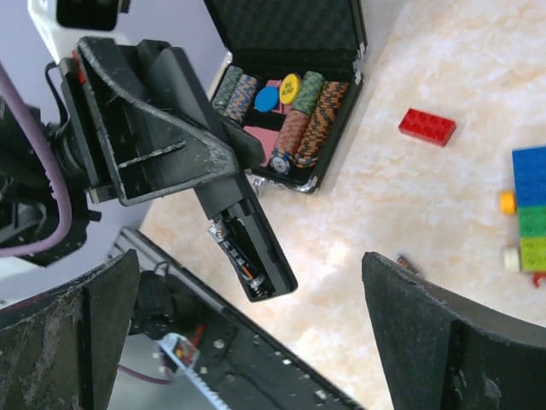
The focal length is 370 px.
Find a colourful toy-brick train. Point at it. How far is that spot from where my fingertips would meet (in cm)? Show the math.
Where the fingertips would meet: at (249, 258), depth ≈ 14.9 cm
Colourful toy-brick train: at (542, 258), depth ≈ 35.0 cm
Ahead = object depth - fingertip depth = 35.0 - 14.9 = 20.1 cm
Right of the fingertips ≈ 27.5 cm
Down from the fingertips ≈ 2.8 cm
Total distance = √(ahead² + right² + down²) = √(20.1² + 27.5² + 2.8²) = 34.2 cm
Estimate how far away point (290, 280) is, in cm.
19.3
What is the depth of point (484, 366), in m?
0.069
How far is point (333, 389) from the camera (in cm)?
47.3
